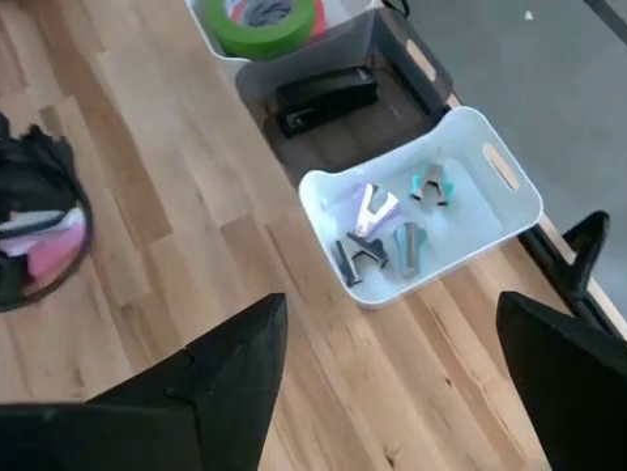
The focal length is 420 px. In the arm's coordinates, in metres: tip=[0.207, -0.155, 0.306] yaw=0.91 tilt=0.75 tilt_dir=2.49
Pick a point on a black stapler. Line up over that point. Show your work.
Black stapler: at (318, 98)
Going straight down, the gripper lands at: (373, 384)
Gap right in the image ≈ -0.059 m
Gap up in the image ≈ 0.291 m
Image right, in the arm's axes = (cos(yaw), sin(yaw)) = (cos(0.91), sin(0.91)) = (0.614, 0.790)
Image up, in the arm's axes = (-sin(yaw), cos(yaw)) = (-0.790, 0.614)
Move = gap right × image right + gap up × image up = -0.059 × (0.614, 0.790) + 0.291 × (-0.790, 0.614) = (-0.266, 0.132) m
Goal = tip + move = (0.207, -0.155) + (-0.266, 0.132) = (-0.059, -0.023) m
Length of the move = √((-0.266)² + 0.132²) = 0.297 m
Lined up before the move (within 0.02 m)? 0.297 ≥ 0.02, so no
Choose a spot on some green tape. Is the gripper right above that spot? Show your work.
Green tape: at (265, 41)
Going straight down, the gripper lands at: (373, 384)
Gap right in the image ≈ -0.113 m
Gap up in the image ≈ 0.338 m
Image right, in the arm's axes = (cos(yaw), sin(yaw)) = (cos(0.91), sin(0.91)) = (0.614, 0.790)
Image up, in the arm's axes = (-sin(yaw), cos(yaw)) = (-0.790, 0.614)
Move = gap right × image right + gap up × image up = -0.113 × (0.614, 0.790) + 0.338 × (-0.790, 0.614) = (-0.336, 0.118) m
Goal = tip + move = (0.207, -0.155) + (-0.336, 0.118) = (-0.129, -0.037) m
Length of the move = √((-0.336)² + 0.118²) = 0.356 m
Lined up (within 0.02 m)? 0.356 ≥ 0.02, so no
